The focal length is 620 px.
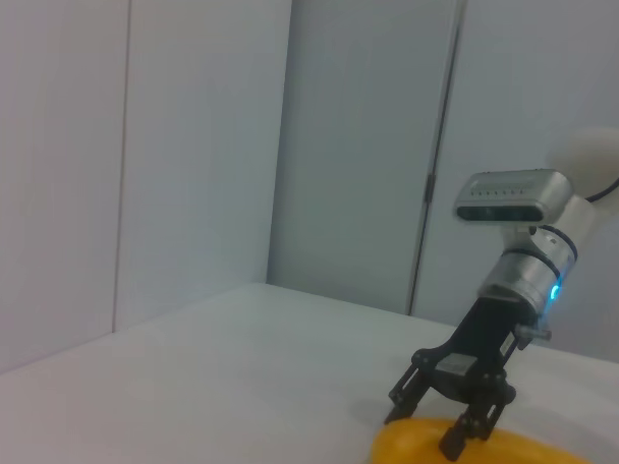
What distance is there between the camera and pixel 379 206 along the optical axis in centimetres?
91.7

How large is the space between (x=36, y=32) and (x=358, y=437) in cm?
43.5

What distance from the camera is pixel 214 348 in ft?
2.224

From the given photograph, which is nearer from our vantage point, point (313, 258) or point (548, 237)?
point (548, 237)

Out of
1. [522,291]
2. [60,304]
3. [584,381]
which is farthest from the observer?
[584,381]

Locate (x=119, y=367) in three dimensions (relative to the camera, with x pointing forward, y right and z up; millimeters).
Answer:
(598, -183, -131)

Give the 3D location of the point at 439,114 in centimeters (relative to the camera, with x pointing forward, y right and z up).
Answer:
(87.3, 18.1, 16.5)

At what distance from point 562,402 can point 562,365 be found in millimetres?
126

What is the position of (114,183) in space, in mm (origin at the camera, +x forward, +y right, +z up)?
(642, -202, 50)

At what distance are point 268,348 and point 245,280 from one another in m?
0.256

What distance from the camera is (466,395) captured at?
0.468 meters

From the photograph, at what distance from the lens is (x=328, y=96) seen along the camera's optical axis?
934mm

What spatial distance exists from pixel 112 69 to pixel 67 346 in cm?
27.9

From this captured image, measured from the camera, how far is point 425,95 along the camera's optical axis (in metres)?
0.878

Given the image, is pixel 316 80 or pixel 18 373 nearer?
pixel 18 373

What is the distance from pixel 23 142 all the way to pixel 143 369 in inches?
9.27

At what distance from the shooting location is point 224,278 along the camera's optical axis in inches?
34.67

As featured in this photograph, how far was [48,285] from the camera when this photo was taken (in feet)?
1.912

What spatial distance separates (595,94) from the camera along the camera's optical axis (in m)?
0.801

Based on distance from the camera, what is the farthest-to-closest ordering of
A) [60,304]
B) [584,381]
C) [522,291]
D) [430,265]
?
[430,265] > [584,381] > [60,304] > [522,291]

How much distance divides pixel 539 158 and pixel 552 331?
9.19 inches

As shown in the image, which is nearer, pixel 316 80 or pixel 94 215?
pixel 94 215

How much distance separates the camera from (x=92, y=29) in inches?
22.90
